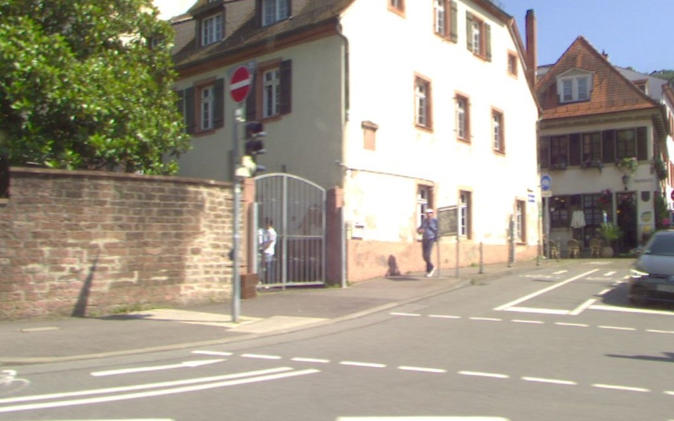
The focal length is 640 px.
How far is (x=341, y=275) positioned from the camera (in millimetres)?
15983

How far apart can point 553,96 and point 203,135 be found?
762 inches

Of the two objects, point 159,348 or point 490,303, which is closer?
point 159,348

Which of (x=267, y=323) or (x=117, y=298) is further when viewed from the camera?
(x=117, y=298)

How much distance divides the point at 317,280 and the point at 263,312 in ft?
17.4

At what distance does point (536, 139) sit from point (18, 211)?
66.4 ft

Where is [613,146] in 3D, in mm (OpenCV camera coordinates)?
(13387, -3012, 29884)

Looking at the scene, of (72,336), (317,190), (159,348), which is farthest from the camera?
(317,190)

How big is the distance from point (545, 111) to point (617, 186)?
16.8 ft

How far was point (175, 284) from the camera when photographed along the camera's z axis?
1250cm

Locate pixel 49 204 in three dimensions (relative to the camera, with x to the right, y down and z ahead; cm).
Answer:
(-493, -8, 1144)

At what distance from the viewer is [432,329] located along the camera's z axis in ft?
31.4

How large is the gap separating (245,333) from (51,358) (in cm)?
253

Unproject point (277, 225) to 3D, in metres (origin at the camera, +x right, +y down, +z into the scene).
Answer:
(-1.62, 0.42, 17.92)

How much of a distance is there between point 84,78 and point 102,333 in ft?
18.4

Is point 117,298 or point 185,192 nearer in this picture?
point 117,298

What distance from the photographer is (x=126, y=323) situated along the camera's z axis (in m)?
10.4

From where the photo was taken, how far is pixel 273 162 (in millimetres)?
18188

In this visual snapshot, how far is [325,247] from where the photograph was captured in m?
16.3

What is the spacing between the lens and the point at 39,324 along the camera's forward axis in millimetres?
10648

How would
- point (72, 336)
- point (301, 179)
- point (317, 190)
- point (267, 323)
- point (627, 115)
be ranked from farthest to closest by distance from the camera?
point (627, 115) → point (317, 190) → point (301, 179) → point (267, 323) → point (72, 336)

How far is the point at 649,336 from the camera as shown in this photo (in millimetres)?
9195

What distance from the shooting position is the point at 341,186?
1644 cm
